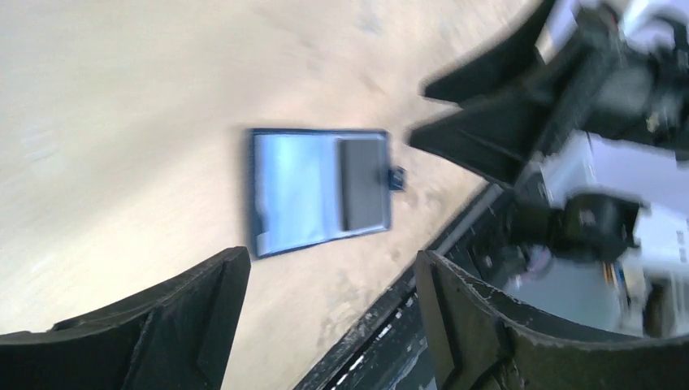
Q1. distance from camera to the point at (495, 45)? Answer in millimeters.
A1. Roughly 261 mm.

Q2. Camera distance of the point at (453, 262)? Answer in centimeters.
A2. Roughly 43.9 cm.

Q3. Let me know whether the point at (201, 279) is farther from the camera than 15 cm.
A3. No.

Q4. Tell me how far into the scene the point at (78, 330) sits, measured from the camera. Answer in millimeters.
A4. Roughly 62 mm.

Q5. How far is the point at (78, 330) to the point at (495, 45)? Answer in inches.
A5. Roughly 11.4 in.

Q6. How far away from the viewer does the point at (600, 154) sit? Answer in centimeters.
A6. Roughly 66.1 cm.

